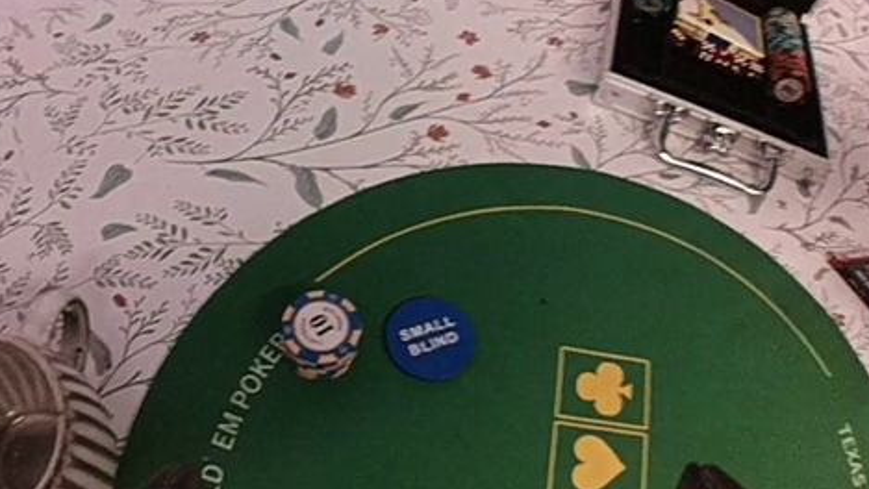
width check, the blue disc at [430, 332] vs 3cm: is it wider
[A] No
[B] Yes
B
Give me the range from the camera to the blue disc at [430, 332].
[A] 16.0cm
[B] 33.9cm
B
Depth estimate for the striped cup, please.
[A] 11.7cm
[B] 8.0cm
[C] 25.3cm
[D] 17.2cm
C
